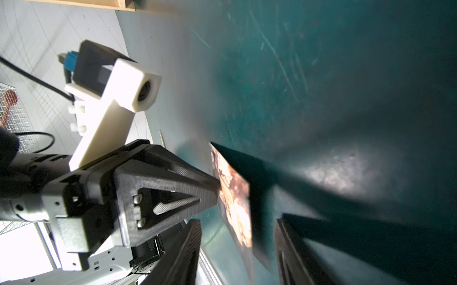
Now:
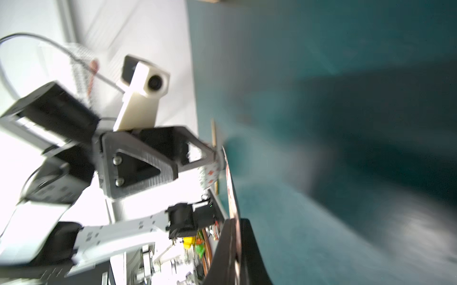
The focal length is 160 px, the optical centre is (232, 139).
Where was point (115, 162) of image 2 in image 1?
moved
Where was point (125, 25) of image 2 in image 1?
[49, 47]
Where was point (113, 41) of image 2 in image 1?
[36, 66]
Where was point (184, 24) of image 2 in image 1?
[121, 41]
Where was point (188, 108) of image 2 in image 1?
[141, 126]
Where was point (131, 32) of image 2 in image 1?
[57, 54]
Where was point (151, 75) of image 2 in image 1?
moved
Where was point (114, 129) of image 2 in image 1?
moved
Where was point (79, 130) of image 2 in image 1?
moved
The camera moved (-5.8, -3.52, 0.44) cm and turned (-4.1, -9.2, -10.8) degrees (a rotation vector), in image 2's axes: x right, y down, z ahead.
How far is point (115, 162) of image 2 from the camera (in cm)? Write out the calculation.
Match in image 1: it moved, so can't triangulate
Depth ≈ 14.8 cm
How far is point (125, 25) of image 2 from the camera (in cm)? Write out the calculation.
Match in image 1: (49, 47)
Lens distortion: small, but non-square pixels can throw off triangulation
Depth ≈ 60.5 cm
